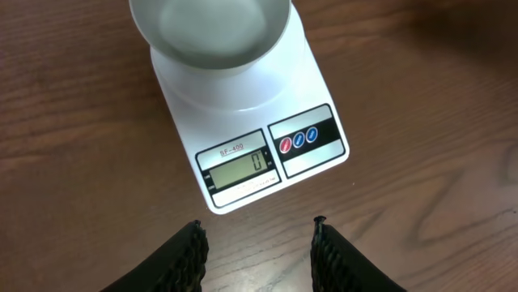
What is the projected distance from the fingertips to the scale at x=254, y=113 along the approach direction?
1) 29.1 centimeters
2) 16.8 centimeters
Answer:
2)
Measure the sideways offset of the scale at x=254, y=113 from the jaws.
Answer:
0.6 centimeters to the left
